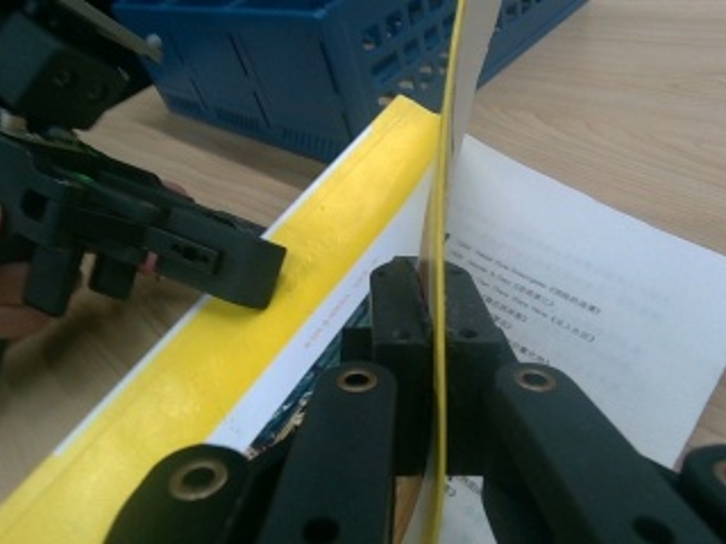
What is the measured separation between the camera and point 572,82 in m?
0.30

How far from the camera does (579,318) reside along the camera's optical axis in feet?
0.48

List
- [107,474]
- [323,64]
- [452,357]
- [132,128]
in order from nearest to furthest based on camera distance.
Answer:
[452,357] < [107,474] < [323,64] < [132,128]

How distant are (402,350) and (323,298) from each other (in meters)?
0.09

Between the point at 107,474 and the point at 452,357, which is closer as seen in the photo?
the point at 452,357

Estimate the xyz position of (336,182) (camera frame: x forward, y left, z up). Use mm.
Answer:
(191, 10, 35)

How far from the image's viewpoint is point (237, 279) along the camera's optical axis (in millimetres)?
162

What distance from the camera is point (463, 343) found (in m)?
0.08

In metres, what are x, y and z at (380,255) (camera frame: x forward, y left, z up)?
(0.173, -0.006, 0.006)

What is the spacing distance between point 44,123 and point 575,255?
19.6 centimetres

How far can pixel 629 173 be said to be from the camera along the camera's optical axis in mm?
226

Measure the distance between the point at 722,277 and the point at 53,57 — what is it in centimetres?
23.6

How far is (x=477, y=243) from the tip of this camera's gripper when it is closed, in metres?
0.06

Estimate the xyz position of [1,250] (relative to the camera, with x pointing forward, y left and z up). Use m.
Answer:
(0.183, 0.134, 0.008)

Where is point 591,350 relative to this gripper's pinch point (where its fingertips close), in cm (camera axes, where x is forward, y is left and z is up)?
(3.5, -5.8, -1.5)

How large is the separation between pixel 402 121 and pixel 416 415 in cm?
14.8

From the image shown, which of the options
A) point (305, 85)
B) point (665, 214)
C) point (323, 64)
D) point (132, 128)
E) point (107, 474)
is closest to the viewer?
point (107, 474)

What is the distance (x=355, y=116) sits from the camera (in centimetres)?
25.8

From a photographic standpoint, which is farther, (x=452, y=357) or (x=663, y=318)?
(x=663, y=318)

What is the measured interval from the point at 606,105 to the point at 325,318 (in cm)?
21.1

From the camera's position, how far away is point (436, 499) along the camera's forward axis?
7.4cm

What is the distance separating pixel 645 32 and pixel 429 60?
155 mm

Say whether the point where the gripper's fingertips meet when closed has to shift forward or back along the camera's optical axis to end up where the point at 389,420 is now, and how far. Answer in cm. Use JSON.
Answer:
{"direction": "back", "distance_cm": 5.1}

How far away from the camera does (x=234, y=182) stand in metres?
0.32

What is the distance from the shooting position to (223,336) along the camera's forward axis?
16.6cm

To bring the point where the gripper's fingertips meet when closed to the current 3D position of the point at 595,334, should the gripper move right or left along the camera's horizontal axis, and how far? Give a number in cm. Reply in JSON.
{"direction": "right", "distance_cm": 6.0}
